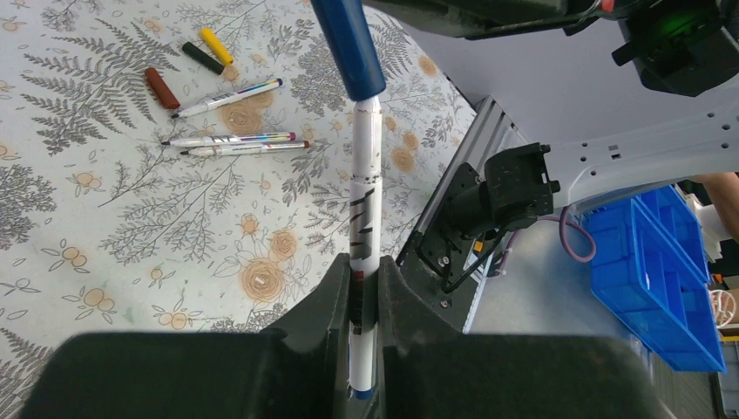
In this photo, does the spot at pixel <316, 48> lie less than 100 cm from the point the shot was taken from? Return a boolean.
true
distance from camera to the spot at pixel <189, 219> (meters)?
Around 0.329 m.
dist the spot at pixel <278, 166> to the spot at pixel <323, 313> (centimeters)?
Estimated: 33.3 cm.
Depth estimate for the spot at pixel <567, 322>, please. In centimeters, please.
It's roughly 61.7 cm from the lens.
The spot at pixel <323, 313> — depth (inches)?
Roughly 3.4 in.
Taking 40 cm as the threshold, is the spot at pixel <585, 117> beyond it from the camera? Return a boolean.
true
